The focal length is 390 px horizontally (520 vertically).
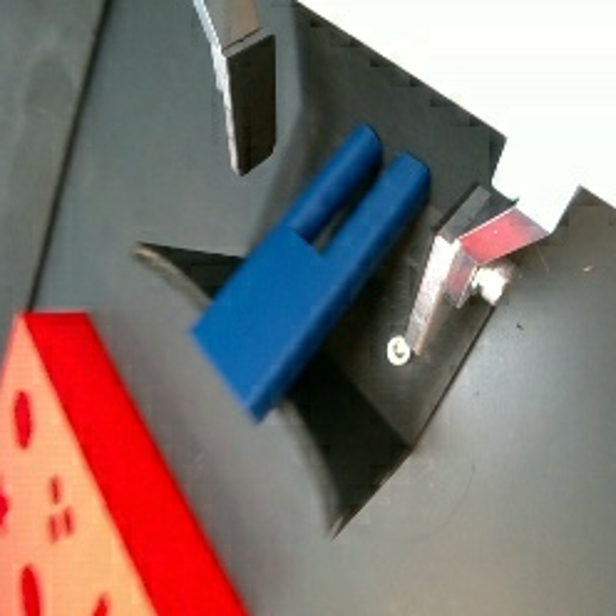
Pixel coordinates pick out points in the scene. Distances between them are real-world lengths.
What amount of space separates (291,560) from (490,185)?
0.174 metres

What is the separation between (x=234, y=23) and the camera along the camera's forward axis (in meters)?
0.136

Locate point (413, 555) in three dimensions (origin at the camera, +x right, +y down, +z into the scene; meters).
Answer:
(0.049, 0.086, 0.179)

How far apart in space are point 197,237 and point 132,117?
0.331ft

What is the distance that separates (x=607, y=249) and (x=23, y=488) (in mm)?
364

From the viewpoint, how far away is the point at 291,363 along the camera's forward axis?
0.452ft

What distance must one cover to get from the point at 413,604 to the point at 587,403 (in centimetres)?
10.0

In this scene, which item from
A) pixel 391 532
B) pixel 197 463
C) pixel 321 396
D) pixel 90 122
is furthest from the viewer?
pixel 90 122

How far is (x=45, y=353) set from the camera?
273 millimetres

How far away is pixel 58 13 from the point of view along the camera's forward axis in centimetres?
29.3

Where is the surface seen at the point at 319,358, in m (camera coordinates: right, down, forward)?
(0.005, 0.018, 0.184)

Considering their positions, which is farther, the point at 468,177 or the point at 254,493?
the point at 254,493

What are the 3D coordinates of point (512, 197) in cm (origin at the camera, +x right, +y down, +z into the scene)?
(4.9, -2.0, 9.2)

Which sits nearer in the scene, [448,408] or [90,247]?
[448,408]

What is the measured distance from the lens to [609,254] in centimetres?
14.1

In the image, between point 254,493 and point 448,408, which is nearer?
point 448,408

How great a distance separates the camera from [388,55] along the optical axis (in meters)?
0.084

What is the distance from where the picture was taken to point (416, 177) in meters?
0.155

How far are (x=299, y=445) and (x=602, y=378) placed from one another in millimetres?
112

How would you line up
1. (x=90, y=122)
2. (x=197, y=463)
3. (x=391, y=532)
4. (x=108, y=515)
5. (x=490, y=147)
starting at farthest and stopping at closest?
(x=90, y=122) > (x=197, y=463) > (x=108, y=515) > (x=391, y=532) > (x=490, y=147)

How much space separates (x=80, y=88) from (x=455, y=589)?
36.7 centimetres

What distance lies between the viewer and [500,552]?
160 mm

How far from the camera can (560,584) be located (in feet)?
0.491
